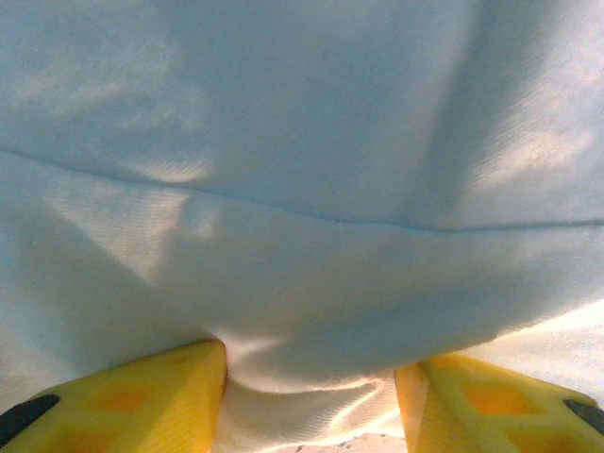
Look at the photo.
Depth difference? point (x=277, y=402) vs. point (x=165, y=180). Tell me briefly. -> 2.1 cm more distance.
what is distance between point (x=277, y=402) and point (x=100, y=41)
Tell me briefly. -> Roughly 8.9 cm in a straight line.
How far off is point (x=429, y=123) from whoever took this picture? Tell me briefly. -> 7.1 cm or so.
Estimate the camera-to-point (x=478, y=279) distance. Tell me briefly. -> About 8.2 cm.
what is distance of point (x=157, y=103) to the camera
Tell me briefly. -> 6.8 cm.
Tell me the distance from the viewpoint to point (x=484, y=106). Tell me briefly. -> Roughly 7.0 cm.
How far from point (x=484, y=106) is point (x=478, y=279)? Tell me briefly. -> Close to 3.7 cm.
